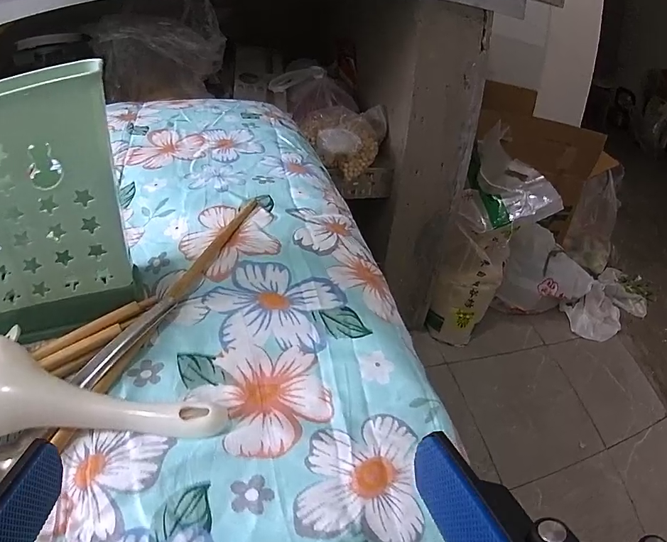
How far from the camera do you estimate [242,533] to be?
146 mm

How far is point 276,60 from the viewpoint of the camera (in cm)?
83.6

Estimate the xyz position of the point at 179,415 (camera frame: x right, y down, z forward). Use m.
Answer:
(-0.068, 0.065, 0.181)

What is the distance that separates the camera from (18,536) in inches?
2.46

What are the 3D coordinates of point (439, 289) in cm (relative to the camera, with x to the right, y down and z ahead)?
(22.3, 3.4, 90.1)

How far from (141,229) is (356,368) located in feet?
0.61

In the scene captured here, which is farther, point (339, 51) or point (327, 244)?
point (339, 51)

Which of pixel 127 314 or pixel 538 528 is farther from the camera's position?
pixel 127 314

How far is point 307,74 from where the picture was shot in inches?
29.56

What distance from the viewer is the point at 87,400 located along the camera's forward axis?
173mm

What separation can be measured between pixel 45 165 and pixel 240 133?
0.27 m

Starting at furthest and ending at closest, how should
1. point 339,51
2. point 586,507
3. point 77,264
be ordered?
point 339,51 → point 586,507 → point 77,264

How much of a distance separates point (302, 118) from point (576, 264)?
29.90 inches

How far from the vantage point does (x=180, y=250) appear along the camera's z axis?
279 millimetres

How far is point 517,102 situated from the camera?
1.24 meters

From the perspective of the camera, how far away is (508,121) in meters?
0.90

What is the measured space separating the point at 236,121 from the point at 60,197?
0.943 ft

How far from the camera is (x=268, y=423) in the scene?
0.617ft

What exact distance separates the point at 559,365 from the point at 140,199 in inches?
38.22

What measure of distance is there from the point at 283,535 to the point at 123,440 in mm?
85

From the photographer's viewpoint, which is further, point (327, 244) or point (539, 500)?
point (539, 500)

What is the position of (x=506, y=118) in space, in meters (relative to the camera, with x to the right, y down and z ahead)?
(0.401, -0.341, 0.890)

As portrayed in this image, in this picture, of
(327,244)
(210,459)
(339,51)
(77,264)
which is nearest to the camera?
(210,459)
